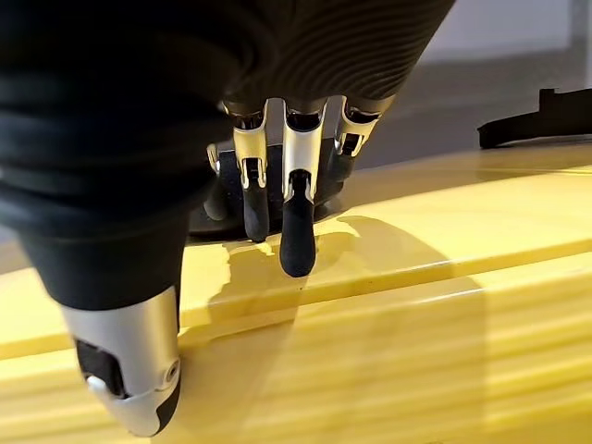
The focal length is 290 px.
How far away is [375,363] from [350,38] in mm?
100

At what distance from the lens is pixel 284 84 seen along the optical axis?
0.076 m

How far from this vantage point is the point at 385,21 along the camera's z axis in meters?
0.063

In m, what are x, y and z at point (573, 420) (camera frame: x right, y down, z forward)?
(0.109, 0.068, 0.105)

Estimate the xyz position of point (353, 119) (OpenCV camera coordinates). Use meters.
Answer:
(0.032, -0.052, 0.131)

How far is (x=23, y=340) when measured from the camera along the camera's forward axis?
0.376 feet

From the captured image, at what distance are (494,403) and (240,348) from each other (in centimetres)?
9.5

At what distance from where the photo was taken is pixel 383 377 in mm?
106

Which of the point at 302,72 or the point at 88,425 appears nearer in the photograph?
the point at 302,72

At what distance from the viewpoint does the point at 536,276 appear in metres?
0.102

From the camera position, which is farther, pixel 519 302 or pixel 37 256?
pixel 519 302

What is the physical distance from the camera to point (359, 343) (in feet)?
0.346

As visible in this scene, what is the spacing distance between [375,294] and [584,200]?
130 mm

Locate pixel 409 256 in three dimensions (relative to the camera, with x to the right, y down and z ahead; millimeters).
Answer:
(51, 8, 118)

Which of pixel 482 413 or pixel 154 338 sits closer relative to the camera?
pixel 154 338

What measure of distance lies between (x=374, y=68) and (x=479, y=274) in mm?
82

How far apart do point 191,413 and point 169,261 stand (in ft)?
0.238

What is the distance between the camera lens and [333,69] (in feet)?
0.244

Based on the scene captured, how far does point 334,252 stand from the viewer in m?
0.130

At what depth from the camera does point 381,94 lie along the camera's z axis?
92 millimetres

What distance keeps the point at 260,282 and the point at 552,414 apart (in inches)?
4.71
